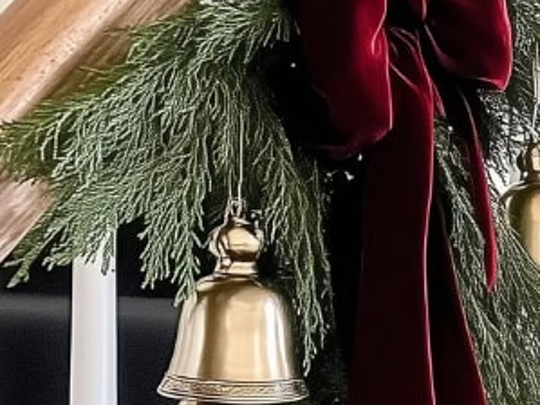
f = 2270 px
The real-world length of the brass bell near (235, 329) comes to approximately 0.12 meters.
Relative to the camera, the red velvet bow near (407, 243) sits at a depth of 1.49 meters.
